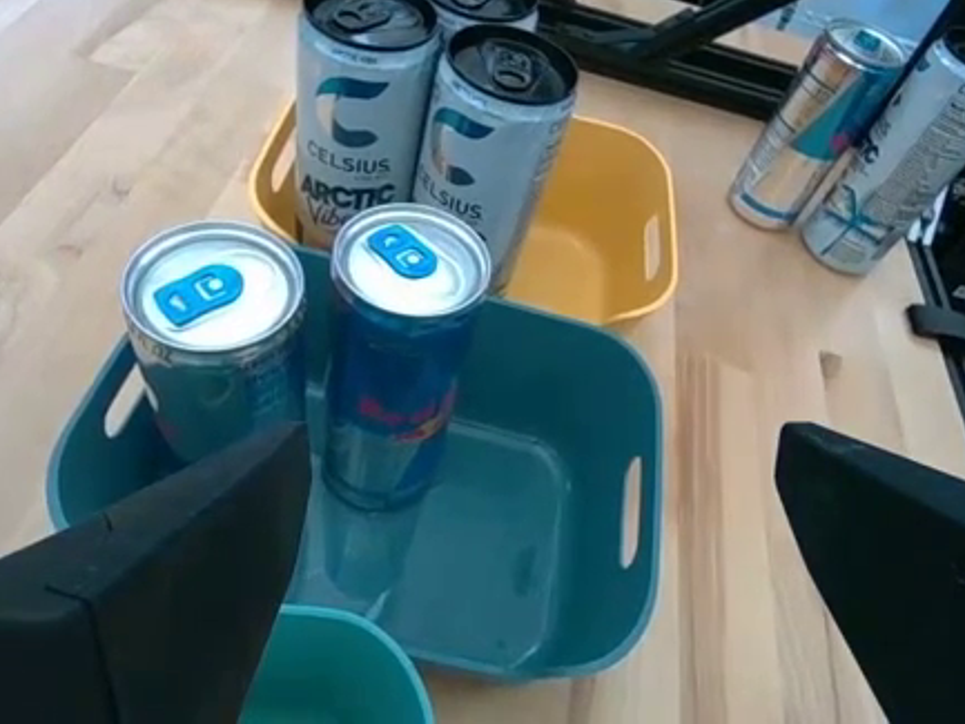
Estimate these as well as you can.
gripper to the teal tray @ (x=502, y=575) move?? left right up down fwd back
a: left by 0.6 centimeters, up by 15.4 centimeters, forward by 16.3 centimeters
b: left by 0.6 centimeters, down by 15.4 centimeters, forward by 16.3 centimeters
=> b
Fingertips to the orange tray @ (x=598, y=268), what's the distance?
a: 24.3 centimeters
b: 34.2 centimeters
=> b
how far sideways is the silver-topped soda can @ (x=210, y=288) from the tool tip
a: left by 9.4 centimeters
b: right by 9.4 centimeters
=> a
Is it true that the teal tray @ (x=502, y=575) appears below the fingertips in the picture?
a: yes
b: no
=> a
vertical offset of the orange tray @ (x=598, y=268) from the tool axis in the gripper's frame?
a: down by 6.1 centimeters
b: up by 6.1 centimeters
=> a
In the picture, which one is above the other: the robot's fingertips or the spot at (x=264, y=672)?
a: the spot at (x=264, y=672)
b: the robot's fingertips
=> b
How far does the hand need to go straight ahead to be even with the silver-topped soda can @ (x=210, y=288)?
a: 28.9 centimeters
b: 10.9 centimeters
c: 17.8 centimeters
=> b
